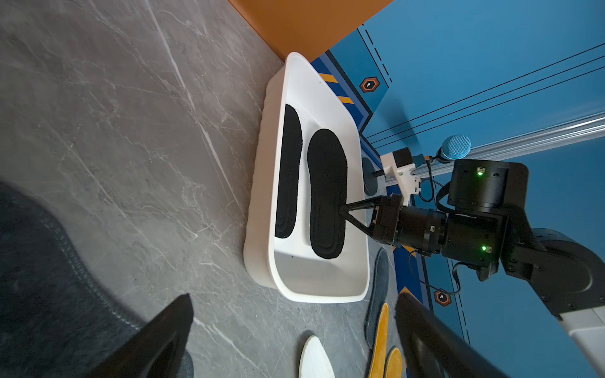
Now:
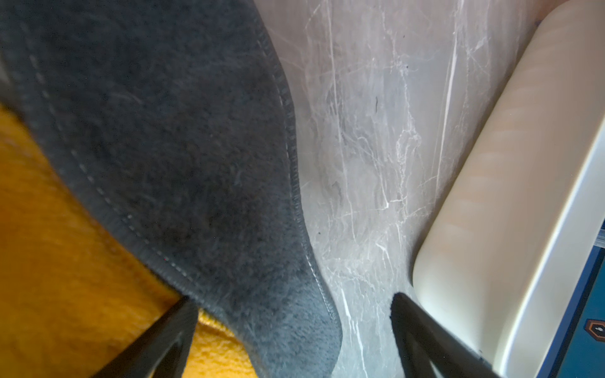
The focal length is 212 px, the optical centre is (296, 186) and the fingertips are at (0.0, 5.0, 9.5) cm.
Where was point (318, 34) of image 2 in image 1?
[71, 168]
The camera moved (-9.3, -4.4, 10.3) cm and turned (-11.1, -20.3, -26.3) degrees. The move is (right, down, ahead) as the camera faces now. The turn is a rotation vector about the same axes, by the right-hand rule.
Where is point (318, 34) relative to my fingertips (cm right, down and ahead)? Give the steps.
In image 1: (71, 168)
Lens distortion: small
Corrected for the turn = (71, 168) rotated by (11.1, 20.3, 26.3) degrees = (212, 68)
Disparity in x = 212 − 318 = -106 px
Pixels from centre = 212 − 296 = -84 px
Depth = (focal length × move right − pixels from centre × move ahead) / disparity = (212 × (-9.3) − (-84) × 10.3) / (-106) = (-1971.6 − (-865.2)) / (-106) = -1106.4 / (-106) = 10.4 cm
Right of the camera ≈ 1.1 cm
Down from the camera ≈ -7.0 cm
From the fingertips = (right, down, depth) − fingertips = (1.1, -7.0, 10.4) − (0.0, 5.0, 9.5) = (1.1, -12.0, 0.9) cm
Would closing now pinch that exact spot? no
